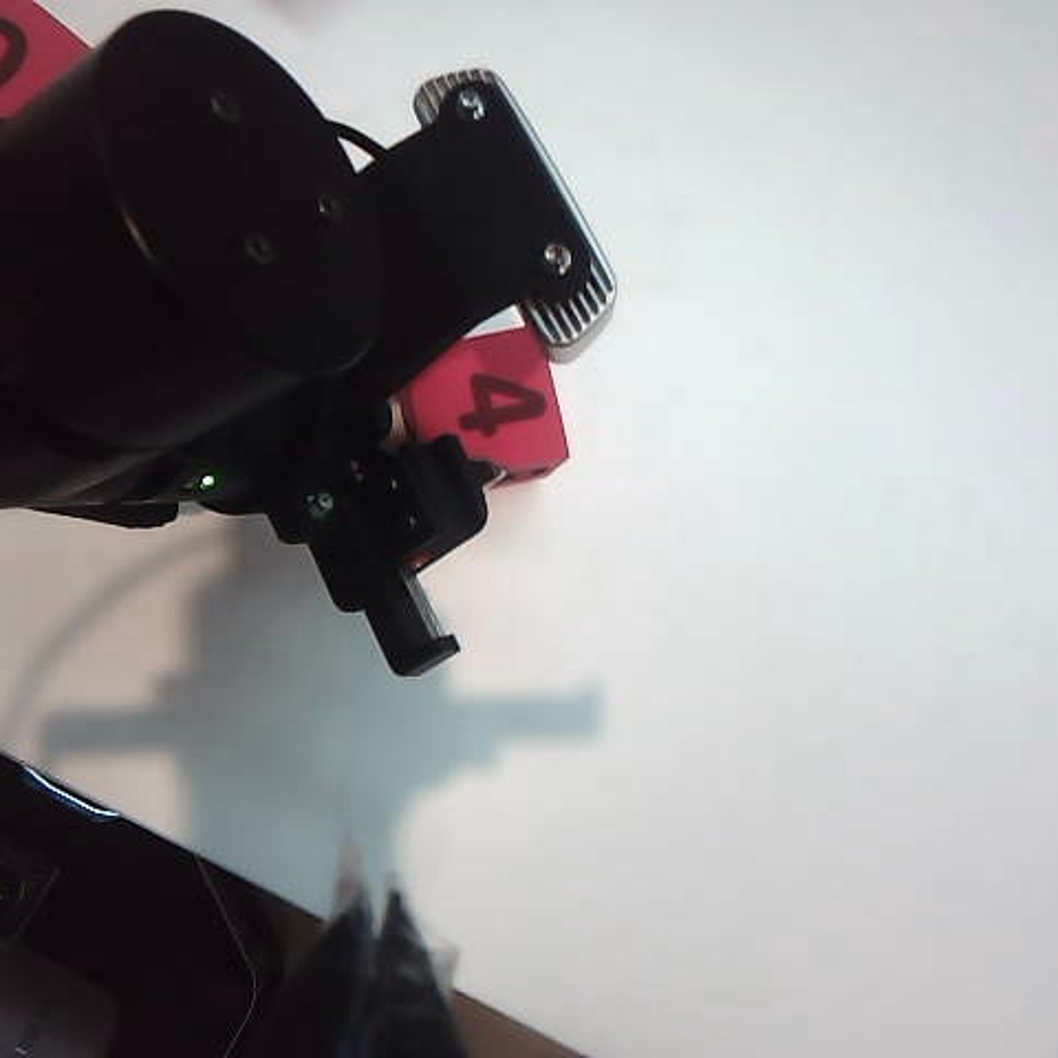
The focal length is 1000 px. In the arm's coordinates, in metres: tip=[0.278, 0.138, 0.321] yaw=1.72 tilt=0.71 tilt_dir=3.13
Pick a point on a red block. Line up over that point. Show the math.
Red block: pixel (488, 395)
Going straight down, the gripper lands at: (345, 733)
Offset right in the image ≈ 0.043 m
Offset up in the image ≈ 0.119 m
Image right, in the arm's axes = (cos(yaw), sin(yaw)) = (cos(1.72), sin(1.72)) = (-0.149, 0.989)
Image up, in the arm's axes = (-sin(yaw), cos(yaw)) = (-0.989, -0.149)
Move = offset right · image right + offset up · image up = 0.043 · (-0.149, 0.989) + 0.119 · (-0.989, -0.149) = (-0.124, 0.025) m
Target = tip + move = (0.278, 0.138) + (-0.124, 0.025) = (0.154, 0.163) m
Distance to move = √((-0.124)² + 0.025²) = 0.126 m
Lined up before the move (within 0.02 m)? 0.126 ≥ 0.02, so no
